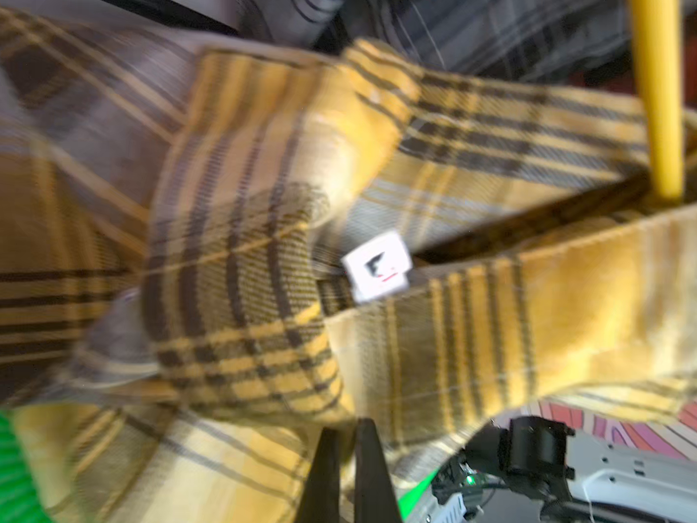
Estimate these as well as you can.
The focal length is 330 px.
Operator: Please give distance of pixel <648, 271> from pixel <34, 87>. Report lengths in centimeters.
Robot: 21.0 centimeters
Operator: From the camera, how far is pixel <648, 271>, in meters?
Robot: 0.096 meters
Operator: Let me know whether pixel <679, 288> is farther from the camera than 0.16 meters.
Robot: No
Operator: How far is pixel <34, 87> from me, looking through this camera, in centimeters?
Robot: 11.7 centimeters
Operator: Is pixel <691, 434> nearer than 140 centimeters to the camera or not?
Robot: Yes
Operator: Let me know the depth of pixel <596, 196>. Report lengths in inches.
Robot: 4.3 inches
